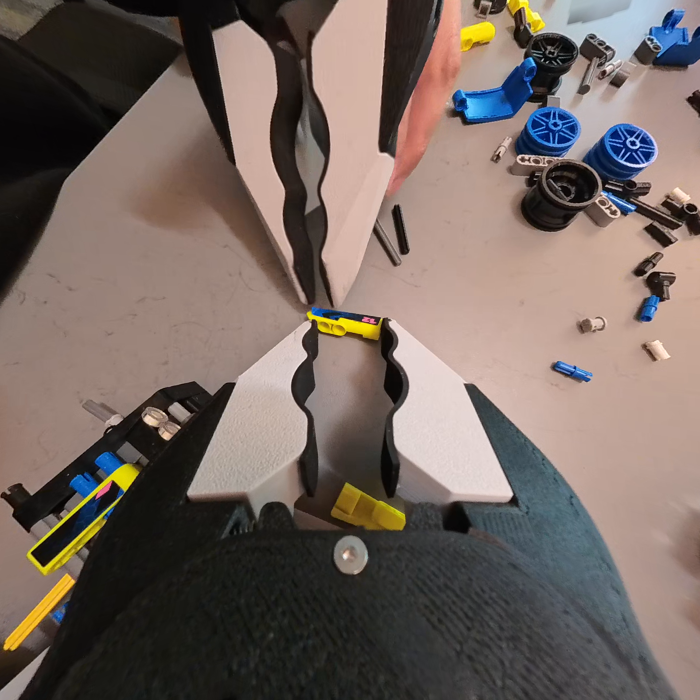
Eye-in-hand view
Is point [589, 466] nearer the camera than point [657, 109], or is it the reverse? point [589, 466]
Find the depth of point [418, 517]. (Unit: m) roughly 0.058m
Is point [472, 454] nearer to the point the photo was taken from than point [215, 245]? yes
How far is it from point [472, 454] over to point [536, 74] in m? roughly 0.243m
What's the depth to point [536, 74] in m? roughly 0.183m
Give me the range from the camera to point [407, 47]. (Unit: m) roughly 0.087m
